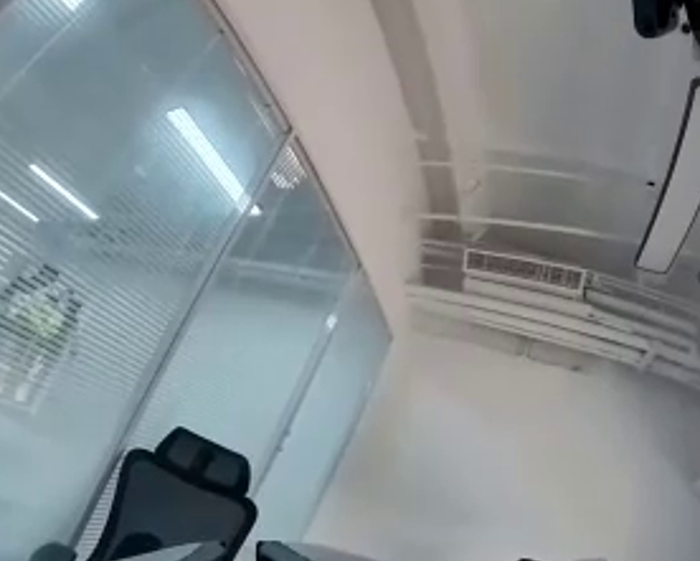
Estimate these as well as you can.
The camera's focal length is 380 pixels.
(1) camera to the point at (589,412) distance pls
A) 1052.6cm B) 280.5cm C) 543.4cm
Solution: B
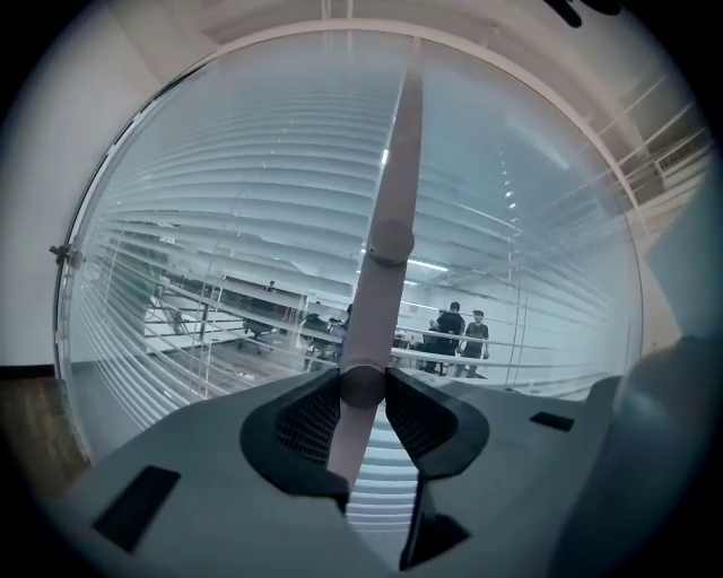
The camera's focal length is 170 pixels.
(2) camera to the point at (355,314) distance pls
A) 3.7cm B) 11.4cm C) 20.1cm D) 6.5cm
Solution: B
